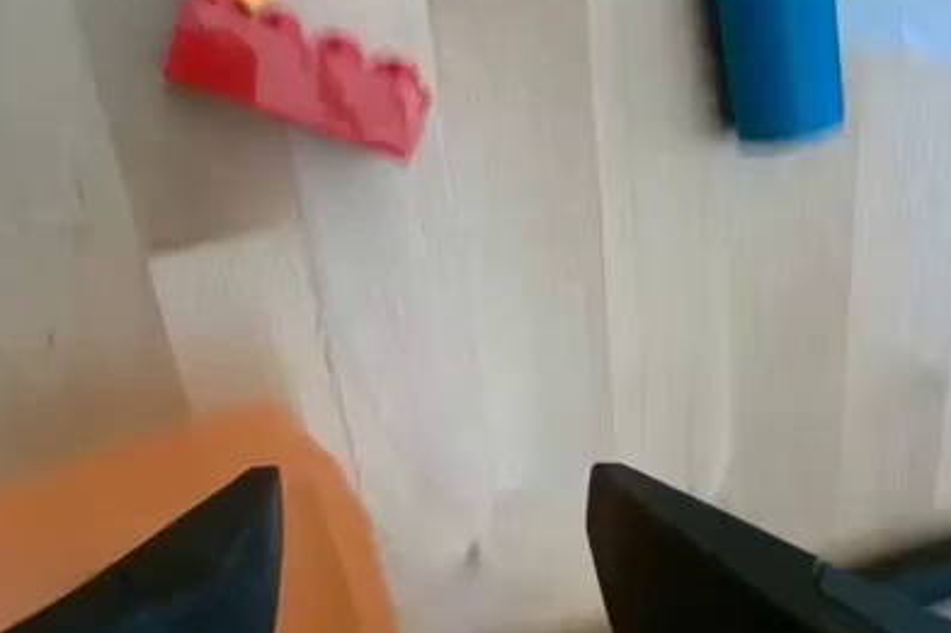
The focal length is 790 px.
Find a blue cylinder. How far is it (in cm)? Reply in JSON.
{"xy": [794, 81], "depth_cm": 22.3}
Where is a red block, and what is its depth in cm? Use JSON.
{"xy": [246, 56], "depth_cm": 18.7}
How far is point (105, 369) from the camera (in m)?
0.236
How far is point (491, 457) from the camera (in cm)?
27.5
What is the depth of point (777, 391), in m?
0.291
